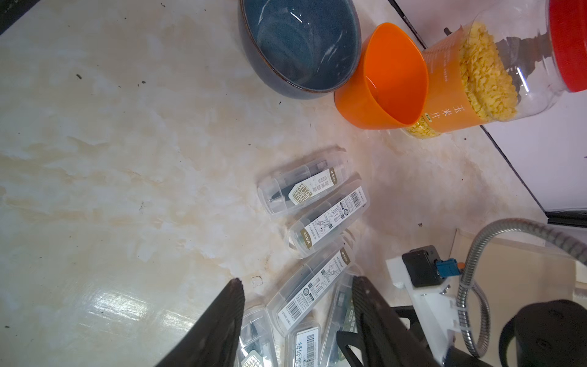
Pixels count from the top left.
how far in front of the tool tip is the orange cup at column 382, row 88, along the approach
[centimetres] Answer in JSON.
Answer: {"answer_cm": 28.5}
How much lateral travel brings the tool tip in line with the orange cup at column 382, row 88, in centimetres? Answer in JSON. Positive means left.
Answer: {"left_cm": -13.6}
